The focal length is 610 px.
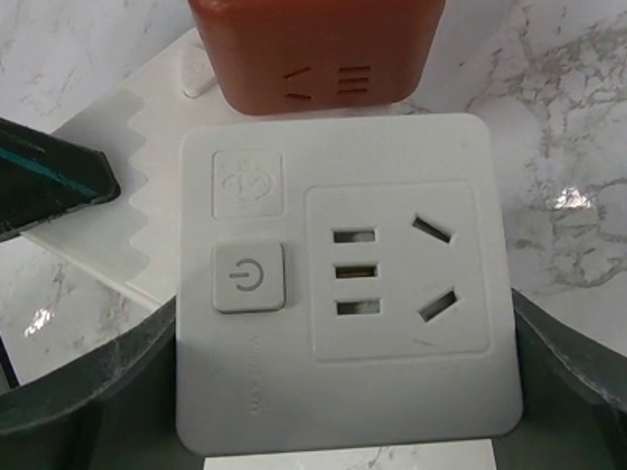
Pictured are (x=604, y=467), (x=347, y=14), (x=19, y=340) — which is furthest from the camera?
(x=19, y=340)

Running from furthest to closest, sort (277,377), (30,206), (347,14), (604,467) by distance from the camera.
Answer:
1. (30,206)
2. (347,14)
3. (277,377)
4. (604,467)

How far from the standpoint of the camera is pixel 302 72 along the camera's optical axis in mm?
145

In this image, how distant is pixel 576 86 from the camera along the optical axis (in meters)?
0.172

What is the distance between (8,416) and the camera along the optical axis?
0.073 metres

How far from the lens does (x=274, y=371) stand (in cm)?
10.4

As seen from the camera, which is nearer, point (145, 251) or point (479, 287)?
point (479, 287)

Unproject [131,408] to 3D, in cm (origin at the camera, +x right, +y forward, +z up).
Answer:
(-2.5, 8.8, -2.4)

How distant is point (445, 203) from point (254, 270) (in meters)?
0.036

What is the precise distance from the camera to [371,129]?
11.4 cm

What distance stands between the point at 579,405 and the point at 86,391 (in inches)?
2.55

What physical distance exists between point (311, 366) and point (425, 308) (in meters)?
0.022

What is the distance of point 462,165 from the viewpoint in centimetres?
11.1

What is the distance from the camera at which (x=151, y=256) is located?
0.171 meters

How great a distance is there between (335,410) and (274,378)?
1.1 cm

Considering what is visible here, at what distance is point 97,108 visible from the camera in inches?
7.18

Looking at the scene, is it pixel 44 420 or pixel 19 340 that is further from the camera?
pixel 19 340

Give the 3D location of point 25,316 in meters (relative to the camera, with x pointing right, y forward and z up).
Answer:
(-0.146, 0.323, -0.041)

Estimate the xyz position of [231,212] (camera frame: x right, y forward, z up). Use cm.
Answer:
(-1.5, 11.0, 0.4)

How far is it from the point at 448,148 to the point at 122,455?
74 millimetres

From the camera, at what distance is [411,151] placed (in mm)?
112

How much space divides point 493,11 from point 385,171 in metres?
0.108

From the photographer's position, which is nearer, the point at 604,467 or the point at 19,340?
the point at 604,467
